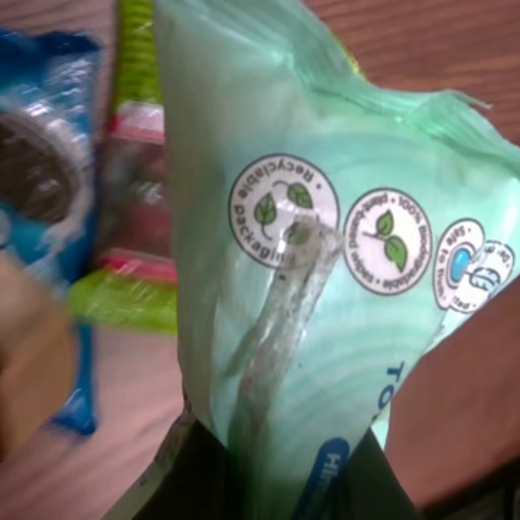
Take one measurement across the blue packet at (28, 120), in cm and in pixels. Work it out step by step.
Real span ≈ 9.7 cm
Opposite edges: (24, 269), (31, 37)
Apparent span = √((31 - 24)² + (269 - 37)²) = 232 px
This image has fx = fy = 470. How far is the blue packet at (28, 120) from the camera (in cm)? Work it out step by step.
Distance from the camera = focal length × real span / apparent span = 470 × 9.7 / 232 = 19.7 cm
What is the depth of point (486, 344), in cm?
38.6
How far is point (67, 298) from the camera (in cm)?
21.4
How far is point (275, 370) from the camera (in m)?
0.067
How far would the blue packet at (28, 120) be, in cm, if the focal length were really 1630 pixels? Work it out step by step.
Distance from the camera = focal length × real span / apparent span = 1630 × 9.7 / 232 = 68.2 cm
